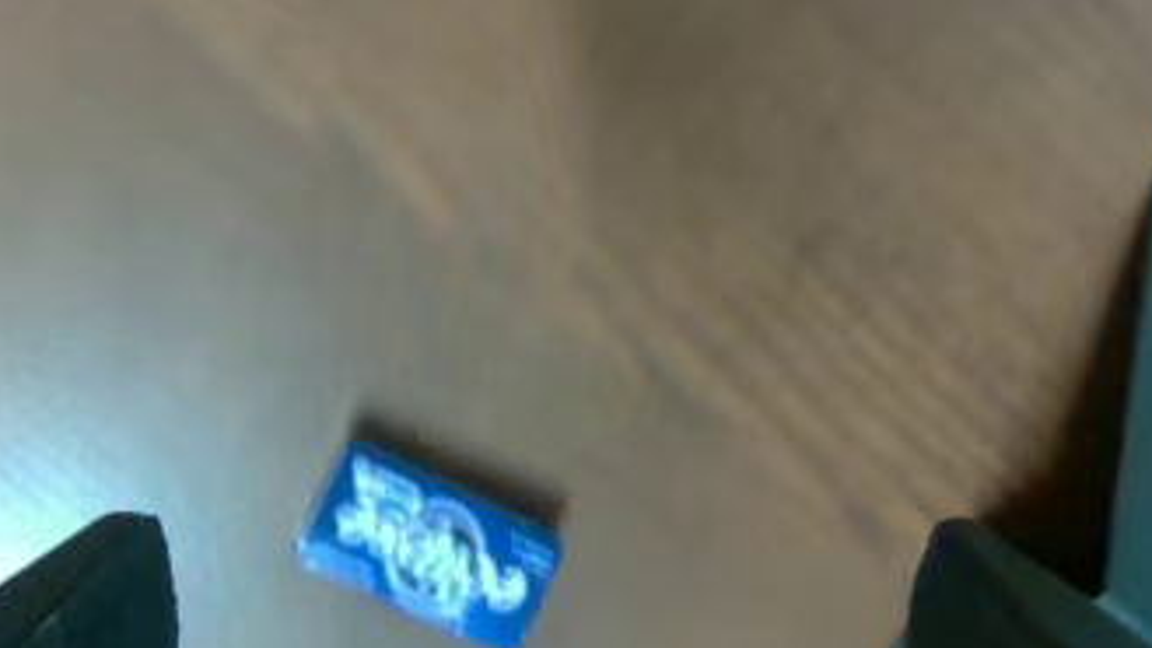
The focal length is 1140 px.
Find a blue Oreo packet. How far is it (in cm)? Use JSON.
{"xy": [411, 541], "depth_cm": 34.8}
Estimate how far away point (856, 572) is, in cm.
39.5
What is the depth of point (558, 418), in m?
0.382
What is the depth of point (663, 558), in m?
0.384
